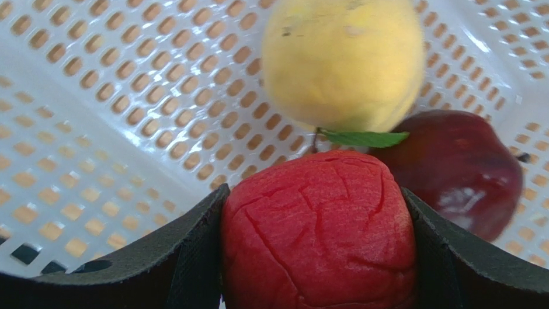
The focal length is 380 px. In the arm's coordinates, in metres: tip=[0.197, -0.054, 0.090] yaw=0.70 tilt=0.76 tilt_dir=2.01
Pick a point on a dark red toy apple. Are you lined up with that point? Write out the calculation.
Dark red toy apple: pixel (317, 236)
Going straight down, the gripper lands at: (286, 160)
Offset right in the image ≈ -0.011 m, after correcting for the viewing angle (in raw pixels, the point is right of the landing spot)
Offset up in the image ≈ 0.004 m
Image right, in the arm's axes = (cos(yaw), sin(yaw)) = (cos(0.70), sin(0.70)) = (0.765, 0.644)
Image up, in the arm's axes = (-sin(yaw), cos(yaw)) = (-0.644, 0.765)
Move = offset right * image right + offset up * image up = -0.011 * (0.765, 0.644) + 0.004 * (-0.644, 0.765) = (-0.011, -0.004) m
Goal = tip + move = (0.197, -0.054) + (-0.011, -0.004) = (0.186, -0.058) m
Length of the move = sqrt((-0.011)^2 + (-0.004)^2) = 0.012 m
Lined up (within 0.02 m)? 0.012 < 0.02, so yes
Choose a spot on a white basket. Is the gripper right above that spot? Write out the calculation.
White basket: pixel (107, 116)
Going straight down, the gripper lands at: (286, 160)
Offset right in the image ≈ -0.096 m
Offset up in the image ≈ 0.027 m
Image right, in the arm's axes = (cos(yaw), sin(yaw)) = (cos(0.70), sin(0.70)) = (0.765, 0.644)
Image up, in the arm's axes = (-sin(yaw), cos(yaw)) = (-0.644, 0.765)
Move = offset right * image right + offset up * image up = -0.096 * (0.765, 0.644) + 0.027 * (-0.644, 0.765) = (-0.091, -0.041) m
Goal = tip + move = (0.197, -0.054) + (-0.091, -0.041) = (0.106, -0.095) m
Length of the move = sqrt((-0.091)^2 + (-0.041)^2) = 0.100 m
Lined up (within 0.02 m)? 0.100 >= 0.02, so no
